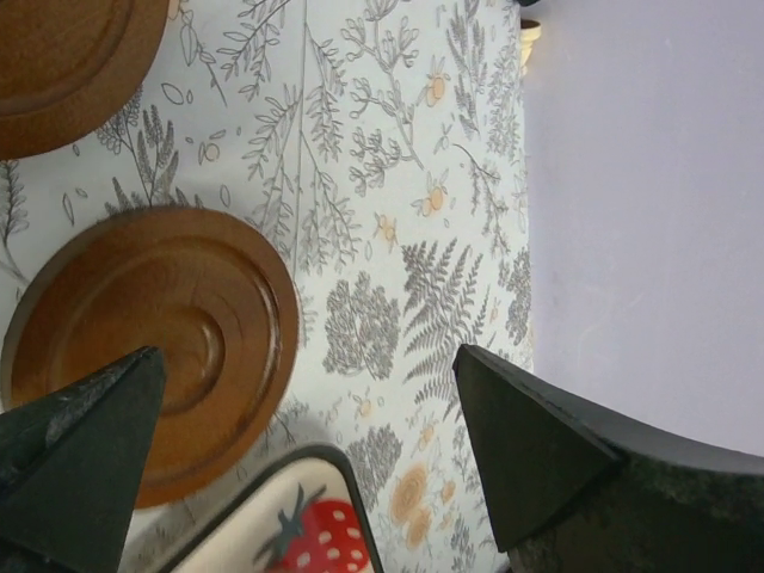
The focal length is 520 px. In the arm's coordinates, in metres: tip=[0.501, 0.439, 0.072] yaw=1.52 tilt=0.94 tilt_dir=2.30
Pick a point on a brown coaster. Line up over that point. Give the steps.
Brown coaster: at (171, 281)
Where the gripper would land: (206, 315)
Gap right in the image: about -0.013 m
Gap up in the image: about 0.015 m
Image right, in the arm's axes = (cos(yaw), sin(yaw)) = (cos(1.52), sin(1.52)) = (0.051, 0.999)
Image up, in the arm's axes = (-sin(yaw), cos(yaw)) = (-0.999, 0.051)
Move = gap right * image right + gap up * image up = -0.013 * (0.051, 0.999) + 0.015 * (-0.999, 0.051) = (-0.016, -0.012) m
New position = tip + move = (0.501, 0.439) + (-0.016, -0.012) = (0.485, 0.427) m
Distance to move = sqrt((-0.016)^2 + (-0.012)^2) = 0.02000 m
Lined up before the move (within 0.02 m)? 0.02000 >= 0.02, so no
